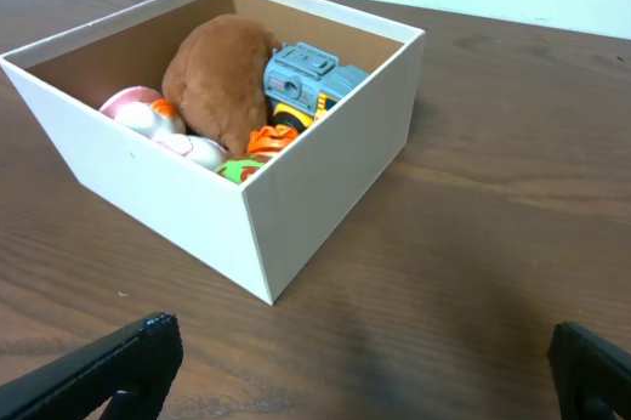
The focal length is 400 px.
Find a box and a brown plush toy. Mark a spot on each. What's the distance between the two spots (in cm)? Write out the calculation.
Box: pixel (256, 225), depth ≈ 18.5 cm
Brown plush toy: pixel (212, 79), depth ≈ 27.3 cm
Difference in the image plane ≈ 11.1 cm
Depth difference = 27.3 - 18.5 = 8.8 cm
Total distance = sqrt(difference in the image plane^2 + depth difference^2) = sqrt(11.1^2 + 8.8^2) = 14.2 cm
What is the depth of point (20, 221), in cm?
27.1
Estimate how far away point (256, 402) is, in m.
0.204
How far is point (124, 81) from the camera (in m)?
0.285
